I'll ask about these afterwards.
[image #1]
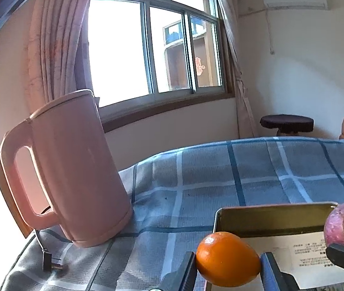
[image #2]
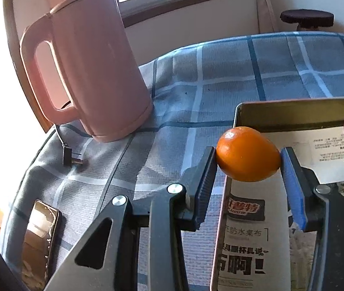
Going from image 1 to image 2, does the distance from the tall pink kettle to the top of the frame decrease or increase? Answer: decrease
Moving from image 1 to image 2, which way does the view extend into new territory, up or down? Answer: down
